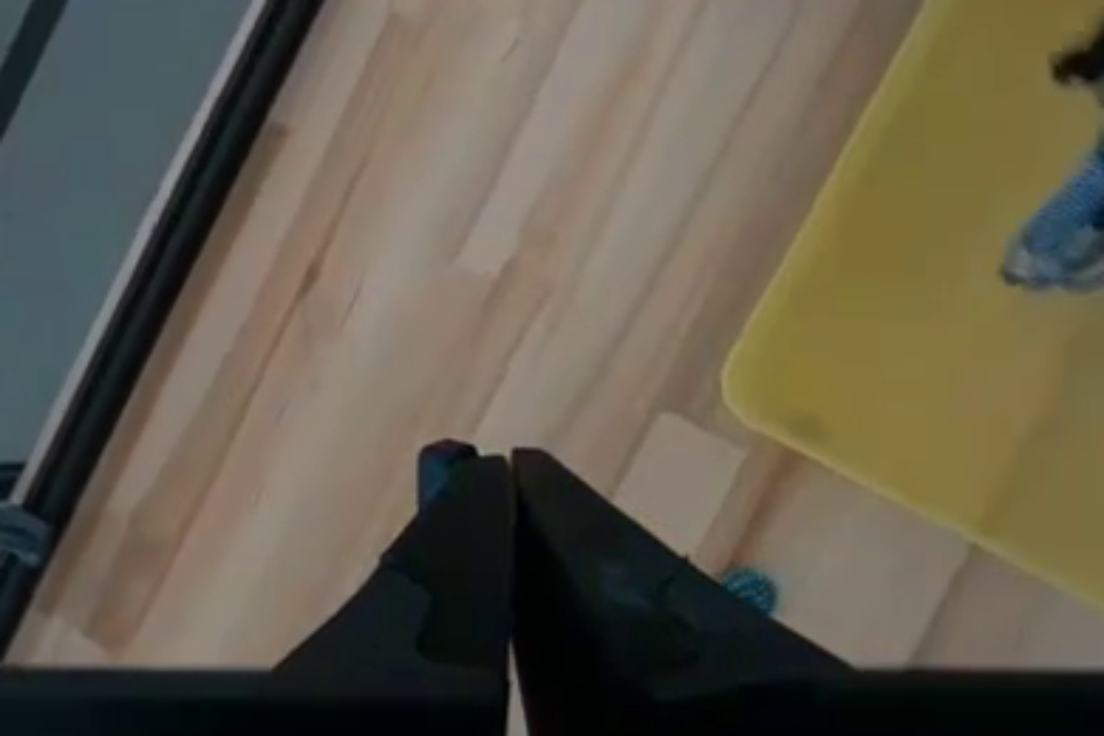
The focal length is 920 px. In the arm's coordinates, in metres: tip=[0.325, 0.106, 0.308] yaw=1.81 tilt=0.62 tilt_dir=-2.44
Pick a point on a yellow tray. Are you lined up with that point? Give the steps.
Yellow tray: at (1096, 428)
Spot straight below the gripper: (674, 518)
Offset right in the image ~ 0.166 m
Offset up in the image ~ 0.034 m
Image right, in the arm's axes = (cos(yaw), sin(yaw)) = (cos(1.81), sin(1.81)) = (-0.237, 0.972)
Image up, in the arm's axes = (-sin(yaw), cos(yaw)) = (-0.972, -0.237)
Move = offset right * image right + offset up * image up = 0.166 * (-0.237, 0.972) + 0.034 * (-0.972, -0.237) = (-0.072, 0.153) m
Target = tip + move = (0.325, 0.106) + (-0.072, 0.153) = (0.253, 0.259) m
Distance to move = sqrt((-0.072)**2 + 0.153**2) = 0.169 m
Lined up (within 0.02 m)? 0.169 >= 0.02, so no
